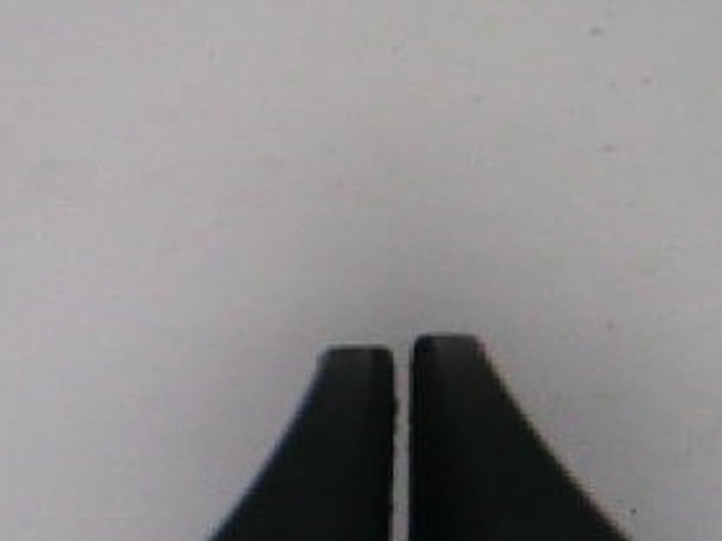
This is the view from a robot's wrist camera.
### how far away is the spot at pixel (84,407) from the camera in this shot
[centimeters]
39

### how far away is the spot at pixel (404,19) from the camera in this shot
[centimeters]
45

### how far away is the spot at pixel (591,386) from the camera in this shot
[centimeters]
37

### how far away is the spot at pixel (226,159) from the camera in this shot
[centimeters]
43

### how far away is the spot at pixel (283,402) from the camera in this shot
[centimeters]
38

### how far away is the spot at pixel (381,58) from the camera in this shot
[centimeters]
44

